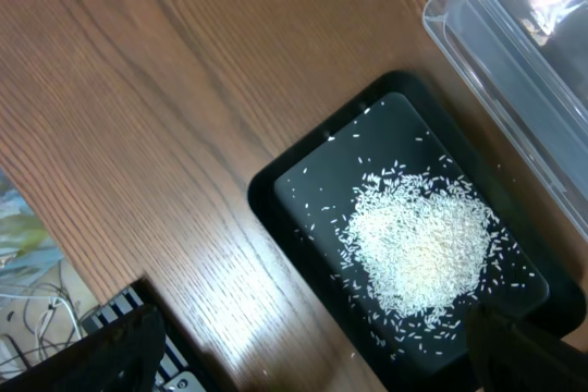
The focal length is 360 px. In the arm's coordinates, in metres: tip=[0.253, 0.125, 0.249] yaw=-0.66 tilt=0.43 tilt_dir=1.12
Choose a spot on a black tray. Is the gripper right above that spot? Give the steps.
Black tray: pixel (392, 126)
Going straight down, the gripper lands at: (335, 219)
Offset right in the image ≈ 0.054 m
Offset up in the image ≈ 0.092 m
Image right, in the arm's axes = (cos(yaw), sin(yaw)) = (cos(-0.66), sin(-0.66)) = (0.790, -0.613)
Image up, in the arm's axes = (-sin(yaw), cos(yaw)) = (0.613, 0.790)
Move = offset right × image right + offset up × image up = 0.054 × (0.790, -0.613) + 0.092 × (0.613, 0.790) = (0.099, 0.040) m
Goal = tip + move = (0.253, 0.125) + (0.099, 0.040) = (0.352, 0.165) m
Length of the move = √(0.099² + 0.040²) = 0.107 m
Lined up (within 0.02 m)? 0.107 ≥ 0.02, so no
